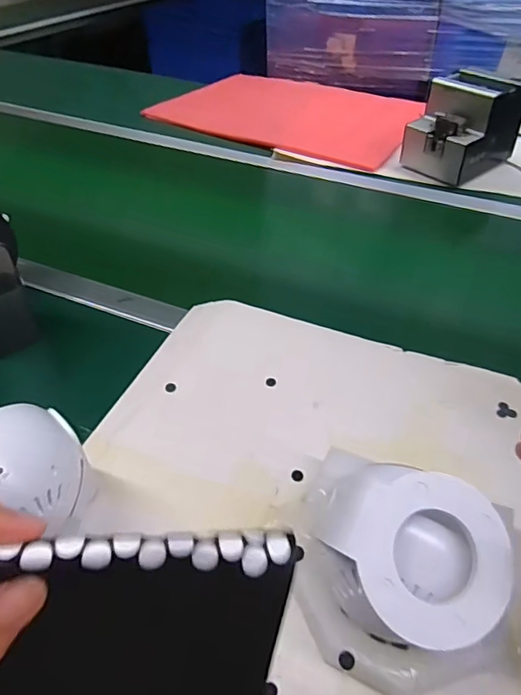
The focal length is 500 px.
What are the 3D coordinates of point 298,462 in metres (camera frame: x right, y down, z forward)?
(0.035, 0.100, 0.458)

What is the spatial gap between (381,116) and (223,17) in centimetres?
144.8

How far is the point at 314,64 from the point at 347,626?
1225 millimetres

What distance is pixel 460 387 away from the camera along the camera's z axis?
51.1cm

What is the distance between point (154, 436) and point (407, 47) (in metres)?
1.061

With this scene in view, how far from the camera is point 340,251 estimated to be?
4.001ft

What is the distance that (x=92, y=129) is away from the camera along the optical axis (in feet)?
3.296

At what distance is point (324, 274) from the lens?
1.238 m

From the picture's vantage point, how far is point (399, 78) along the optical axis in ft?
3.667

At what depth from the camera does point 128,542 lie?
0.629ft

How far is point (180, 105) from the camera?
1.076 meters

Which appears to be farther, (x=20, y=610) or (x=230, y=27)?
(x=230, y=27)

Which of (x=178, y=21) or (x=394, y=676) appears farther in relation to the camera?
(x=178, y=21)

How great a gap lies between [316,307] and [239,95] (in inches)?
21.21

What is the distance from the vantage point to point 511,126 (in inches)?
33.31

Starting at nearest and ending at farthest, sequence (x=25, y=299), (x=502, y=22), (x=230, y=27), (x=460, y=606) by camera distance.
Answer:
(x=460, y=606) < (x=25, y=299) < (x=502, y=22) < (x=230, y=27)

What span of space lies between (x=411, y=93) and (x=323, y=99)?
0.229 metres

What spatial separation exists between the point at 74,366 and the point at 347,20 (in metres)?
1.033

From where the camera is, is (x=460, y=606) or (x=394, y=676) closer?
(x=460, y=606)

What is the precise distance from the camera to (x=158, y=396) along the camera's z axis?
1.672 ft

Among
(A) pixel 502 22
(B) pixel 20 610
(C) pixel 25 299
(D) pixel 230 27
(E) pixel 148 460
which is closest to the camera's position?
(B) pixel 20 610

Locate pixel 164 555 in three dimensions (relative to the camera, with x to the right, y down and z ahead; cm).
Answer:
(-3.5, 7.5, 19.3)

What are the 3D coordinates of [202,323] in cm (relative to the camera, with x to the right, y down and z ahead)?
(-6.6, -3.1, 57.8)
